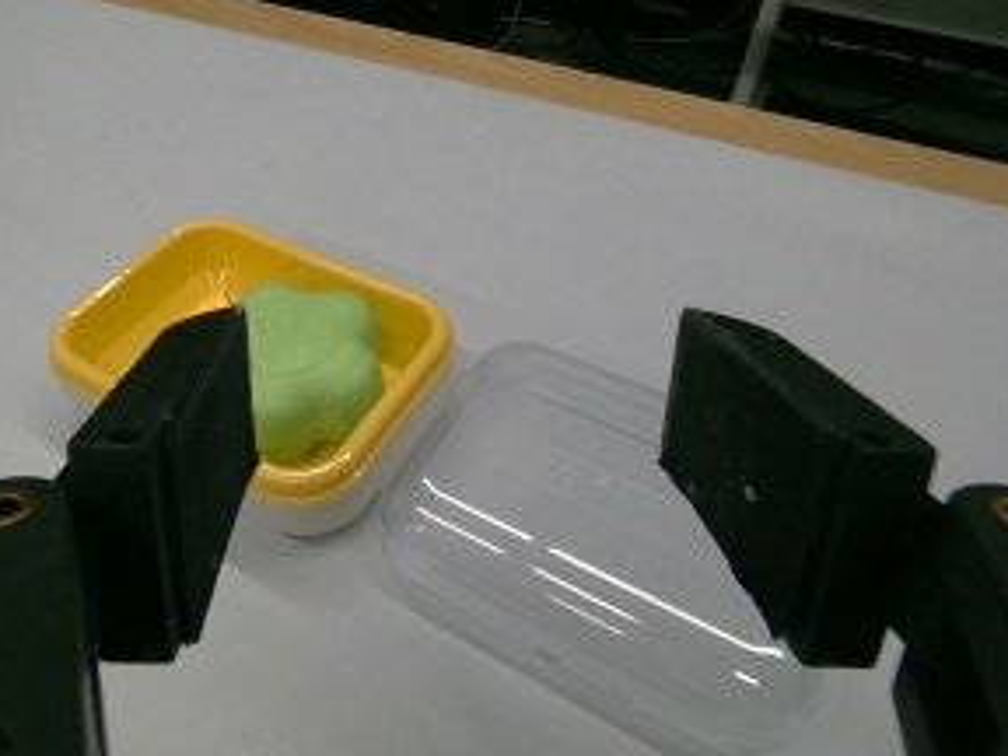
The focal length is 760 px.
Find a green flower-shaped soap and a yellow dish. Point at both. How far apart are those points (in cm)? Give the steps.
Green flower-shaped soap: pixel (316, 365), depth ≈ 23.9 cm
Yellow dish: pixel (197, 271), depth ≈ 31.4 cm
Difference in the image plane ≈ 6.7 cm
Depth difference = 31.4 - 23.9 = 7.5 cm
Straight-line distance = sqrt(difference in the image plane^2 + depth difference^2) = sqrt(6.7^2 + 7.5^2) = 10.1 cm
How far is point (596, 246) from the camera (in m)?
0.341
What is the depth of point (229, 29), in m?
0.552
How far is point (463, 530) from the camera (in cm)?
24.5
